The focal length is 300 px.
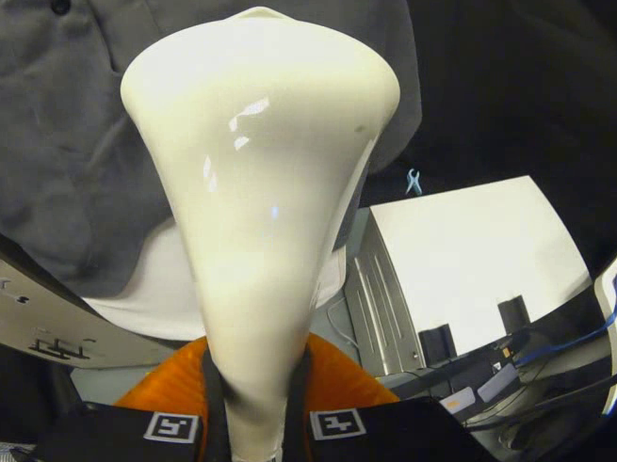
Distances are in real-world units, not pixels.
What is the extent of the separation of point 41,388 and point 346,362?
1.471 metres

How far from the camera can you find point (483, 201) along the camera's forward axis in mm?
716

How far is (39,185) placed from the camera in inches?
6.58

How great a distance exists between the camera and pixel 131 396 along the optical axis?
0.239ft

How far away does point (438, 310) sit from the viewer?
0.548 m

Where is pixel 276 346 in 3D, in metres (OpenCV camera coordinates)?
(-0.010, 0.049, 0.104)

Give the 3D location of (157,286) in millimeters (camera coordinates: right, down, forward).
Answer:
(-153, 70, 283)

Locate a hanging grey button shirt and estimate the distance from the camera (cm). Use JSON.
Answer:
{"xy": [23, 96], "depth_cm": 11.9}

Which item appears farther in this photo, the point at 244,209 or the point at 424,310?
the point at 424,310

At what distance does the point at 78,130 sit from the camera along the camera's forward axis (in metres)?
0.158

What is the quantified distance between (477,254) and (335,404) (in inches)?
25.86

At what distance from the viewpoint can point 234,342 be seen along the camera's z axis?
103mm

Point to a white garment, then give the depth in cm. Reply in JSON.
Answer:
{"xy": [145, 294], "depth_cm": 28.8}

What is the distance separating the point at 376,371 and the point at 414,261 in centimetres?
49.0

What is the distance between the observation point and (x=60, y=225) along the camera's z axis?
19.5 cm

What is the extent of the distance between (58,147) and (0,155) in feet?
0.195

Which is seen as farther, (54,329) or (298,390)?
(54,329)

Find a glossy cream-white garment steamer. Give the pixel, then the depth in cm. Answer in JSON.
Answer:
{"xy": [258, 171], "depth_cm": 9.7}

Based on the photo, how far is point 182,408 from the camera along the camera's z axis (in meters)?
0.073

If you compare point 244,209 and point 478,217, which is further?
point 478,217
